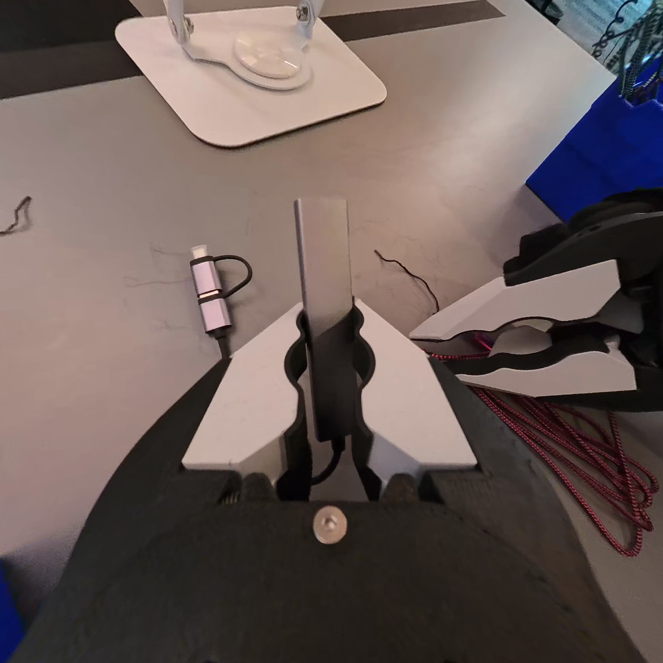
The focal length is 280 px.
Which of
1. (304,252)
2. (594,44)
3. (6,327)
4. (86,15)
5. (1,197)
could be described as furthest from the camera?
(594,44)

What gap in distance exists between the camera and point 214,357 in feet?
0.565

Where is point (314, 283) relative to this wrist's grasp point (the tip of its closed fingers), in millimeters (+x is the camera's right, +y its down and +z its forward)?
(-7, -4, -38)

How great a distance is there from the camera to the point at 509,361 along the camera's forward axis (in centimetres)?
15.8

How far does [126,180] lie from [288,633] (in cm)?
26.2

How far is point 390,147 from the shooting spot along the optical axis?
284 mm

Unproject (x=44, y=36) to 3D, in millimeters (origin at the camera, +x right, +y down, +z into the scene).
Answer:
(-235, -242, 228)

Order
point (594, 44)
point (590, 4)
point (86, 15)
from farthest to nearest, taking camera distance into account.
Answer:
point (590, 4) > point (594, 44) > point (86, 15)

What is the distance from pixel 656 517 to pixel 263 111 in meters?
0.454

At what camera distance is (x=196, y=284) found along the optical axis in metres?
0.176

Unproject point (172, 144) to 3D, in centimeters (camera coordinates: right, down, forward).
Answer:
(-12.6, -14.8, 22.1)

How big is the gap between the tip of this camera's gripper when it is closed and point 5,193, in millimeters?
221

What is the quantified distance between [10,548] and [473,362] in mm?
245

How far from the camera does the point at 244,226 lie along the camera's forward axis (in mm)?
211

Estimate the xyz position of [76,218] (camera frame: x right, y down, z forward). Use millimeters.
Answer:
(-167, -74, 182)

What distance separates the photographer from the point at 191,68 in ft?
0.820

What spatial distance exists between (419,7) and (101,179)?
1.720ft

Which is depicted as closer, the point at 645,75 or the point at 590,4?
the point at 645,75

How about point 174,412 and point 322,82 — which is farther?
point 322,82

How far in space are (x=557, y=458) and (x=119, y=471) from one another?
0.262 metres

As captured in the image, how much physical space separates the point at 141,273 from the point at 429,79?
0.406 meters

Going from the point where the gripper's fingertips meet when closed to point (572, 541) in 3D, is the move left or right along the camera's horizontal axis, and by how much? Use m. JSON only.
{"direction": "right", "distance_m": 0.043}

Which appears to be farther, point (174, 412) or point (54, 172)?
point (54, 172)

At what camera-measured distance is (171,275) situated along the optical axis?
184 mm

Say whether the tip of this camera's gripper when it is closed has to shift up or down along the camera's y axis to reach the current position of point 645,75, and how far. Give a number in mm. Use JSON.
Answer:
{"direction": "up", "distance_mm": 241}

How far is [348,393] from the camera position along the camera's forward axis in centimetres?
12.5

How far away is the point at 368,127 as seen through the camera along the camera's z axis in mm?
287
